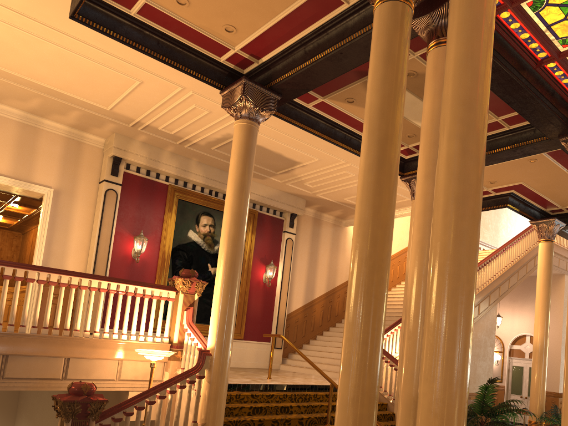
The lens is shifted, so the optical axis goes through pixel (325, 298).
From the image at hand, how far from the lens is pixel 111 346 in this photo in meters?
6.91

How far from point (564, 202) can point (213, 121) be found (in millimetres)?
8366

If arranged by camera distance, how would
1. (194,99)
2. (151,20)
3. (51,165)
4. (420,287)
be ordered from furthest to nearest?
1. (51,165)
2. (194,99)
3. (151,20)
4. (420,287)

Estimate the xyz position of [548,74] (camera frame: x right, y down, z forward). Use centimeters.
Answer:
(302, -303, 651)

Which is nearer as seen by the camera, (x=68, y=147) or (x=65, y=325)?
(x=65, y=325)

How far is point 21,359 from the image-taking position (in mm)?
6212

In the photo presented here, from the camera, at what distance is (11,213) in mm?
11740

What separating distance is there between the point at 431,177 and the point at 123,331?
4.91m

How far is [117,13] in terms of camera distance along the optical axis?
237 inches

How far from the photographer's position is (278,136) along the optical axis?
31.5 feet

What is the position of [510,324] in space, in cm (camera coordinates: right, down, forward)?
(756, 103, 1928)

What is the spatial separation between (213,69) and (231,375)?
5.55 m

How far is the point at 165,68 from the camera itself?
24.5 feet

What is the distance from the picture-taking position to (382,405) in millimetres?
9665

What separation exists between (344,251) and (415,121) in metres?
7.49

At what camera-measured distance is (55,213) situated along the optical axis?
9894mm

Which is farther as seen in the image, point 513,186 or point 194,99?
point 513,186

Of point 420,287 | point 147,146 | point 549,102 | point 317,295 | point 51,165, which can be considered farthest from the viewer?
point 317,295

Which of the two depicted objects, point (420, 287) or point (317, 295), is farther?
point (317, 295)

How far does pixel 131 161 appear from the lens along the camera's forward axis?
10521mm

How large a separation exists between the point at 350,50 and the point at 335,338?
916cm

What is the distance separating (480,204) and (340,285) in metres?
11.9

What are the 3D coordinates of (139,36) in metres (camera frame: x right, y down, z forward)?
(-2.43, -3.43, 6.29)
